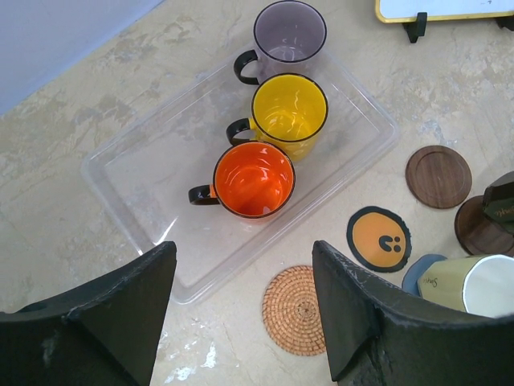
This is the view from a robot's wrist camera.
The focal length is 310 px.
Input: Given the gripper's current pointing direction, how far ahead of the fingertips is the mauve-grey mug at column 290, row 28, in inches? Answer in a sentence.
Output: Along the gripper's pointing direction, the mauve-grey mug at column 290, row 28 lies ahead of the fingertips by 14.5 in.
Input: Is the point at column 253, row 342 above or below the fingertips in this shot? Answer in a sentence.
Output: In the shot, the point at column 253, row 342 is below the fingertips.
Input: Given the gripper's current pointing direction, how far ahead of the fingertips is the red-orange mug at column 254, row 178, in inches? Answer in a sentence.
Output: Along the gripper's pointing direction, the red-orange mug at column 254, row 178 lies ahead of the fingertips by 8.3 in.
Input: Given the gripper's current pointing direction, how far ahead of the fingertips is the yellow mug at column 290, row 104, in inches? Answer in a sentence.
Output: Along the gripper's pointing direction, the yellow mug at column 290, row 104 lies ahead of the fingertips by 11.3 in.
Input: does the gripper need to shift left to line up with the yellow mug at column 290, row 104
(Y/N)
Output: N.
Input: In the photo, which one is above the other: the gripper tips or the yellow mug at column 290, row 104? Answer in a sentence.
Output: In the photo, the yellow mug at column 290, row 104 is above the gripper tips.
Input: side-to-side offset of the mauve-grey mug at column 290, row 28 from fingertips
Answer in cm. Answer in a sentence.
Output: In the left-right direction, the mauve-grey mug at column 290, row 28 is displaced from the claw by 5.0 cm to the right.
